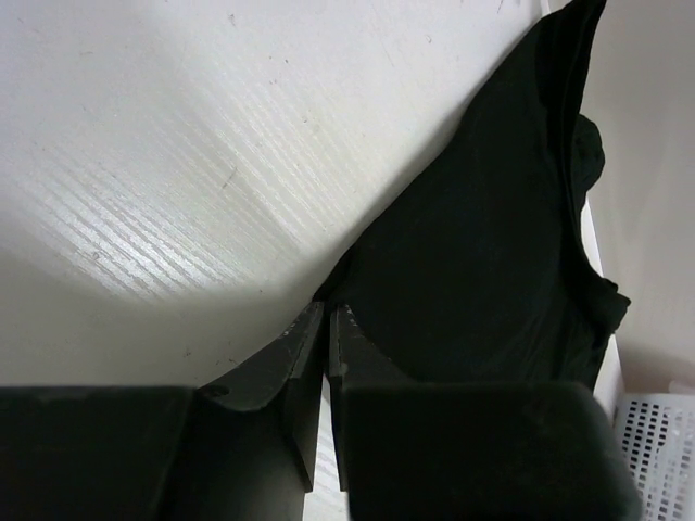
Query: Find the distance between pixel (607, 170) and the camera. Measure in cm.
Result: 41.4 cm
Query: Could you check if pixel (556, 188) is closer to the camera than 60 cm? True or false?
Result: true
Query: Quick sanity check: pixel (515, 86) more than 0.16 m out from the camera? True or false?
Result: true
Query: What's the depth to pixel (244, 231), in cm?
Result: 13.0 cm
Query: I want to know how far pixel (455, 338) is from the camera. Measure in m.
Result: 0.228 m
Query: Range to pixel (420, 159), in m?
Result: 0.195 m
